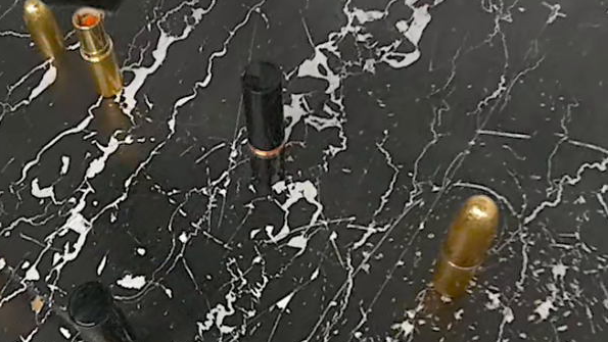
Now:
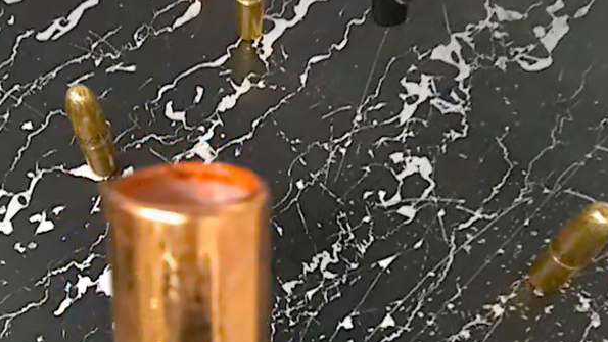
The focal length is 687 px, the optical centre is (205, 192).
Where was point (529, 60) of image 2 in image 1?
[397, 57]
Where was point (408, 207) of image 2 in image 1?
[298, 237]
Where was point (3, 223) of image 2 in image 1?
out of view
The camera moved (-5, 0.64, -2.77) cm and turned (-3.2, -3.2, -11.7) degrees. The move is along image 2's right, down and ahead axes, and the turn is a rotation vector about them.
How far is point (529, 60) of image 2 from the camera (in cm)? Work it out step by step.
Same point in image 1: (397, 57)
Lens distortion: small, but non-square pixels can throw off triangulation
Depth by eye ≈ 43.8 cm
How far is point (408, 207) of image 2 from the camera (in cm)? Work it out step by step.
Same point in image 1: (298, 237)
Lens distortion: small
Without the rotation = (298, 237) rotated by (3.2, 3.2, 11.7) degrees = (330, 221)
Shift in x = 330 − 408 = -78 px
Pixels from centre = 330 − 205 = 125 px
Depth = (focal length × move right − pixels from centre × move ahead) / shift = (687 × (-5) − 125 × (-2.77)) / (-78) = (-3435 − (-346.25)) / (-78) = -3088.75 / (-78) = 39.6 cm
